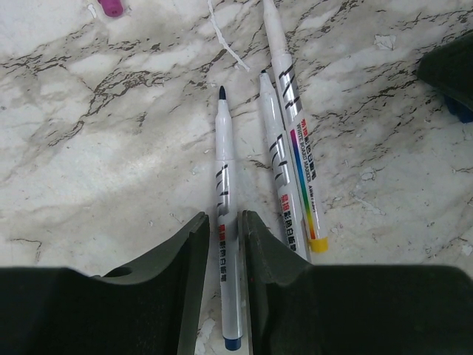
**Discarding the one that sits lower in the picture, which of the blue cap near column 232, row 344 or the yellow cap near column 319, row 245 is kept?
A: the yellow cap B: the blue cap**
A

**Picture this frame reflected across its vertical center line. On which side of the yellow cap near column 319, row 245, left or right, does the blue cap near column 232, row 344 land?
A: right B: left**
A

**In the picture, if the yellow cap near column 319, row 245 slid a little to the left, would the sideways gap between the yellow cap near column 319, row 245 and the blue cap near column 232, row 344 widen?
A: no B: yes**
A

